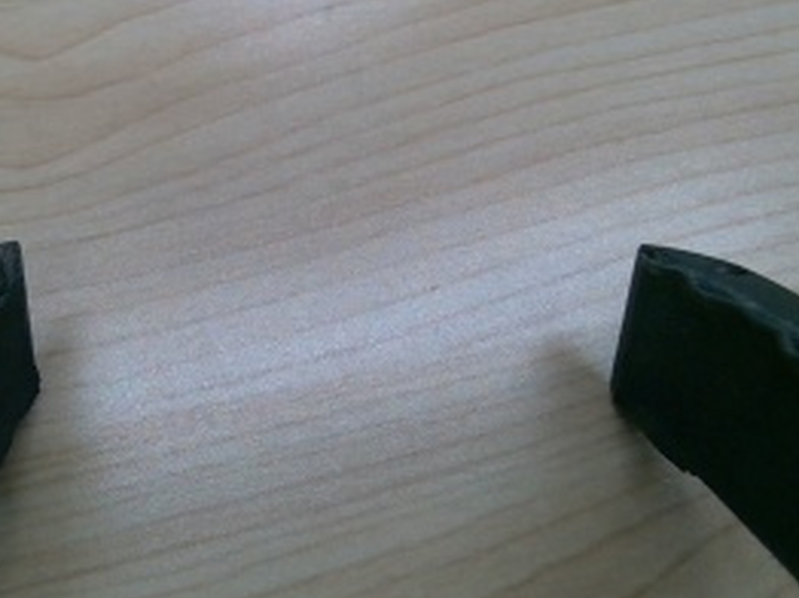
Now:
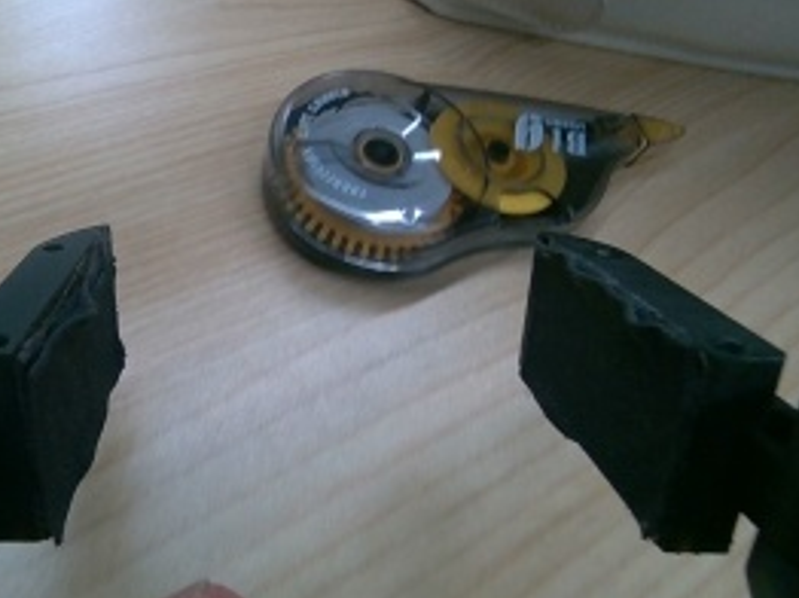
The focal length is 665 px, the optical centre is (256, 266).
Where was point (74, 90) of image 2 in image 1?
out of view
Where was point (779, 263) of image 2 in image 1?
out of view
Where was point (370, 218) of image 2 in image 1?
out of view
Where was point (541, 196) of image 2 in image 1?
out of view
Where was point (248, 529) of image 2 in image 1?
[702, 9]
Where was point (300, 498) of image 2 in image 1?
[749, 0]
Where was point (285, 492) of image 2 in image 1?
out of view
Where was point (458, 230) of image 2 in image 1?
out of view
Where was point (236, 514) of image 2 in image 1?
out of view
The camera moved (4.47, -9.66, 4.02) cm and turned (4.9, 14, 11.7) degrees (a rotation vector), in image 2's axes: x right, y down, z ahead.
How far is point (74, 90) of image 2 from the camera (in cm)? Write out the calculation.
Match in image 1: out of view, so can't triangulate
Depth by eye ≈ 15.8 cm
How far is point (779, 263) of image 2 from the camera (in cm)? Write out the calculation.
Match in image 1: out of view, so can't triangulate
Depth by eye ≈ 15.5 cm
